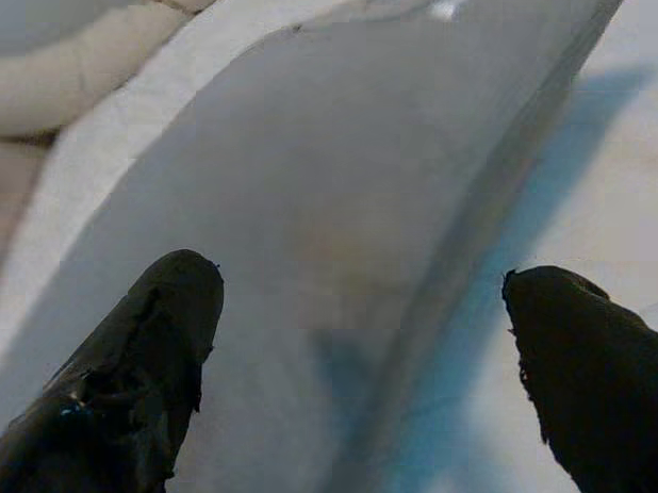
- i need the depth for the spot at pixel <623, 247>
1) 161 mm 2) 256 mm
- 2)
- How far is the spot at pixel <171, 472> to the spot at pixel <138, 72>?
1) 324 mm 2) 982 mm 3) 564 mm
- 2)
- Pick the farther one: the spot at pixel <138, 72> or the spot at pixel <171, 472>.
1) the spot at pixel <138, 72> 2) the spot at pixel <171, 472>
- 1)
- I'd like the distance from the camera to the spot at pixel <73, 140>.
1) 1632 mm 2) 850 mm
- 2)
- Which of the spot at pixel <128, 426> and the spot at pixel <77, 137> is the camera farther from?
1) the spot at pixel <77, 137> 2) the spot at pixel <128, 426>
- 1)
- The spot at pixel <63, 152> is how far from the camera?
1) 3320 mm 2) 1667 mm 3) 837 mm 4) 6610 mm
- 3)
